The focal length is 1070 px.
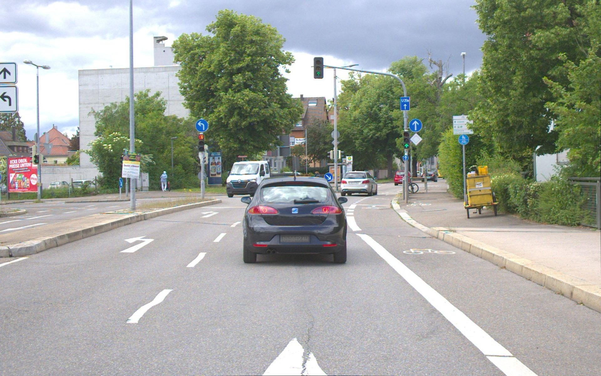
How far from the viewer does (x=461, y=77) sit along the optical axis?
6366 centimetres

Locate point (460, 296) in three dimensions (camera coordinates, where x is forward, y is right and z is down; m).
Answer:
(13.69, 2.07, 1.42)

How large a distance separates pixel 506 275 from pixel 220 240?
9276 millimetres

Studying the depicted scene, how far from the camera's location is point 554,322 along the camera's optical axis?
11.4 meters

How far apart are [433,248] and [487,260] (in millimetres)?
2771

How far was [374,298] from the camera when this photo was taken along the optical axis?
13299mm

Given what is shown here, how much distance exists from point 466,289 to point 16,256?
8.46 meters

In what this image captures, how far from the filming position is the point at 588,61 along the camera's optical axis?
26.7 m

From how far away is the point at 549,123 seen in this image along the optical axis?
27.0m

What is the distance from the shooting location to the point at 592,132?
76.0ft

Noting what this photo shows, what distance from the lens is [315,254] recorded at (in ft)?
54.9

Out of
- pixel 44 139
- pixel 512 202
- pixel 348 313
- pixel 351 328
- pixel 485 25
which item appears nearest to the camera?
pixel 351 328

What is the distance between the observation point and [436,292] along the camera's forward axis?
1405 centimetres

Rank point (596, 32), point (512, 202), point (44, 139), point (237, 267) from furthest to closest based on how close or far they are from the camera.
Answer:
point (44, 139), point (512, 202), point (596, 32), point (237, 267)

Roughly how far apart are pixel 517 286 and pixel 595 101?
13.2 m

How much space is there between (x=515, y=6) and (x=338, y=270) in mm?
12551

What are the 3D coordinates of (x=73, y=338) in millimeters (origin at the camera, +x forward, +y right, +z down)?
(9968, -2095, 1427)

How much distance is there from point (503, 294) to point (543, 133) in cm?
1421

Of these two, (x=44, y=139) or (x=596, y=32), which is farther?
(x=44, y=139)

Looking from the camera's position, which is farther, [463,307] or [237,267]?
[237,267]

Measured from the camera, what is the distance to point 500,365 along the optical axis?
8811 mm

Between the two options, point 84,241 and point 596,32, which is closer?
point 84,241

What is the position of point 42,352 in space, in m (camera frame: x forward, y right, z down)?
(9.18, -2.19, 1.43)
